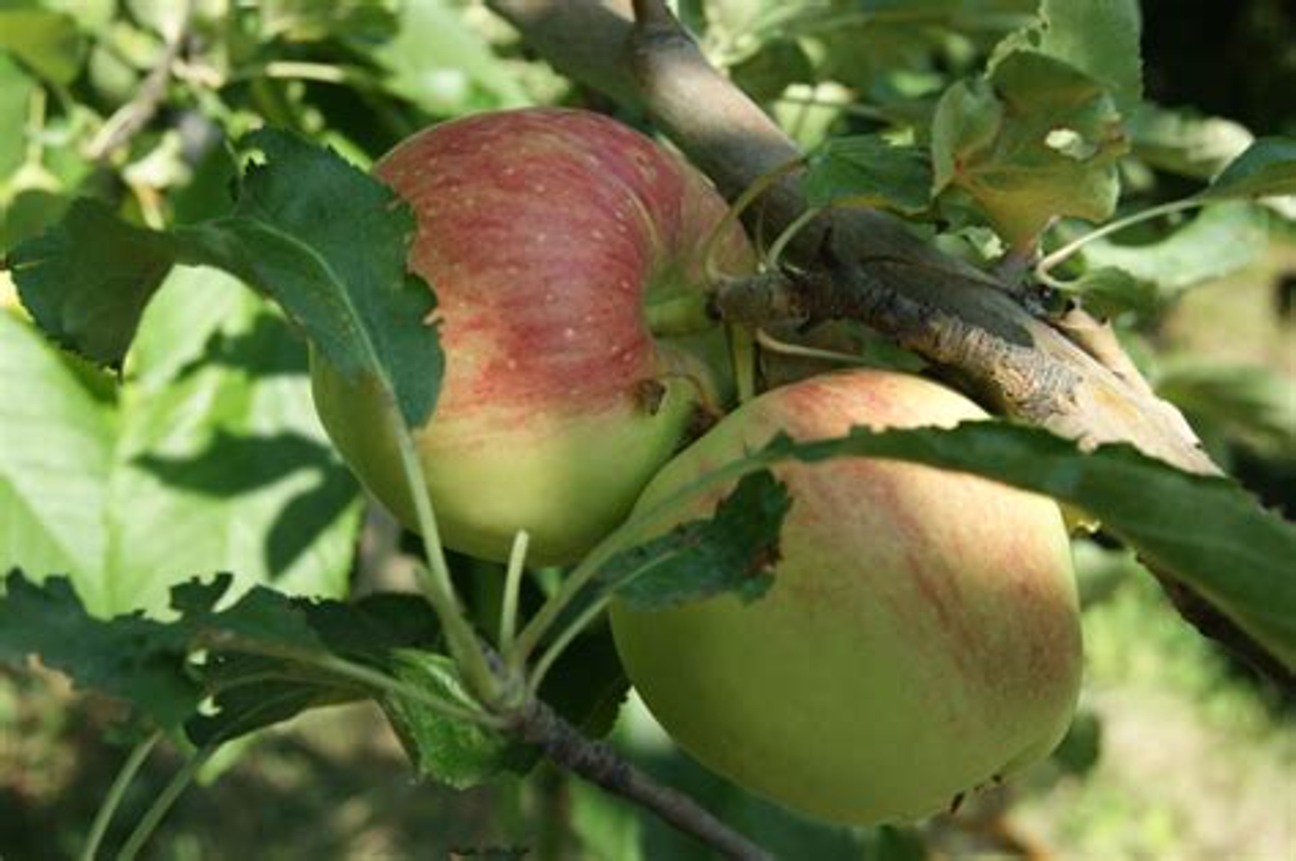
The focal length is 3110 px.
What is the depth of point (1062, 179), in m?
0.522
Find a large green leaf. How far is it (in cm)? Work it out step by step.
Pixel: (1029, 143)
Opposite edges: (933, 118), (1114, 165)
Apparent size = √((1114 − 933)² + (165 − 118)²) = 187 px
Real size ≈ 3.1 cm
Distance from the camera = focal length × real size / apparent size = 3110 × 3.1 / 187 = 51.6 cm
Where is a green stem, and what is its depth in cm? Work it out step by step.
Pixel: (441, 572)
Opposite edges: (386, 389), (485, 701)
Apparent size = √((485 − 386)² + (701 − 389)²) = 327 px
Real size ≈ 5.1 cm
Distance from the camera = focal length × real size / apparent size = 3110 × 5.1 / 327 = 48.5 cm
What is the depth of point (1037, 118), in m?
0.513
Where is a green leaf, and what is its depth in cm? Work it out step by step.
Pixel: (293, 679)
Opposite edges: (187, 722), (425, 605)
Apparent size = √((425 − 187)² + (722 − 605)²) = 265 px
Real size ≈ 4.6 cm
Distance from the camera = focal length × real size / apparent size = 3110 × 4.6 / 265 = 54.0 cm
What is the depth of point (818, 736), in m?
0.508
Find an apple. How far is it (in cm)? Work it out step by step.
Pixel: (868, 619)
Opposite edges: (742, 783), (982, 416)
Apparent size = √((982 − 742)² + (783 − 416)²) = 439 px
Real size ≈ 7.2 cm
Distance from the camera = focal length × real size / apparent size = 3110 × 7.2 / 439 = 51.0 cm
